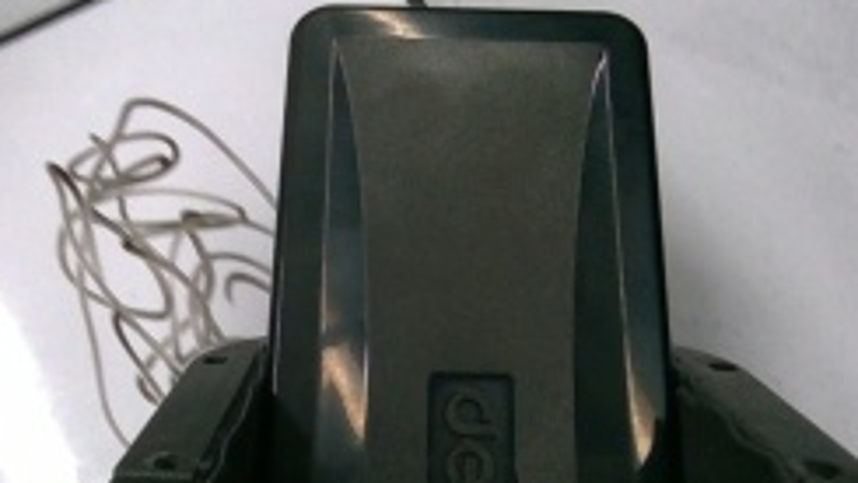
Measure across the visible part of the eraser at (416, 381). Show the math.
Actual span ~ 4.1 cm
Edges: (274, 381), (667, 381)
Apparent span = 667 - 274 = 393 px
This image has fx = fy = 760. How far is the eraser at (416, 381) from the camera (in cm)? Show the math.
Distance = focal length * actual span / apparent span = 760 * 4.1 / 393 = 7.9 cm
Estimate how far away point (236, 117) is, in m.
0.17
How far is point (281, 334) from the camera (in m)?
0.08
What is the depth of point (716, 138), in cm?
16.3
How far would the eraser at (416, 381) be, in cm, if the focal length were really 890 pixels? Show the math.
Distance = focal length * actual span / apparent span = 890 * 4.1 / 393 = 9.3 cm
